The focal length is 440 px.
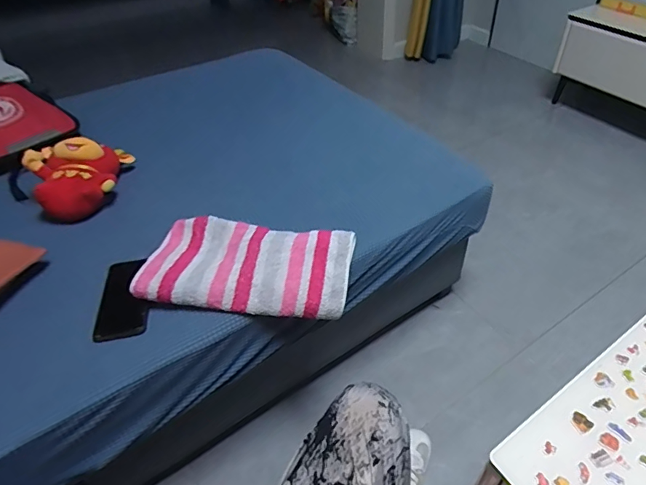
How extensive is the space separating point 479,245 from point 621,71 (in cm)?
108.3

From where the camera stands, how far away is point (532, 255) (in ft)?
4.50

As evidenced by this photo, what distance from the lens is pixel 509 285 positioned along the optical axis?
1.29m

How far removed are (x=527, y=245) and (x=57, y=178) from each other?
4.260ft

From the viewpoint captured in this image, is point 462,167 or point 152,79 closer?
point 462,167

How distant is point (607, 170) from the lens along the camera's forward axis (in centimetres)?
171.4

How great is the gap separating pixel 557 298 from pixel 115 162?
120.6 centimetres

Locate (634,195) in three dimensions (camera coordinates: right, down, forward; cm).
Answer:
(118.1, -17.8, 157.4)

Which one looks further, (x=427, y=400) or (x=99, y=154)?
(x=427, y=400)

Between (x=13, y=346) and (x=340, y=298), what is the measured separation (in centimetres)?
49.0

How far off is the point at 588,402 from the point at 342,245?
1.447 feet

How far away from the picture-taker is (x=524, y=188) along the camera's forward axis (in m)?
1.61

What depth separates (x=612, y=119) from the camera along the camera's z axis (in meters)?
1.93

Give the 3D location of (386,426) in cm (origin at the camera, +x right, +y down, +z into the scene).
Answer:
(7.8, 22.4, 53.3)

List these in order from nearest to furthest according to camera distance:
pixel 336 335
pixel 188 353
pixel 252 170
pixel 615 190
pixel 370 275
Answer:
pixel 188 353, pixel 370 275, pixel 336 335, pixel 252 170, pixel 615 190

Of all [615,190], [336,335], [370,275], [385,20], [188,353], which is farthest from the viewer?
[385,20]

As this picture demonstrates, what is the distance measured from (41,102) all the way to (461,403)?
123.7cm

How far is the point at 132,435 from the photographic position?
2.333ft

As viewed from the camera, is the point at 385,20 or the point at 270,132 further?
the point at 385,20

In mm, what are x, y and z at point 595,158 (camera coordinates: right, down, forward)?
(1154, -356, 1773)

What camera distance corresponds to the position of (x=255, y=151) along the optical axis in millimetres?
1279

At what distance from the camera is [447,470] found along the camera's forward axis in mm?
928

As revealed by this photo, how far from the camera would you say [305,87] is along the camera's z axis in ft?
4.42
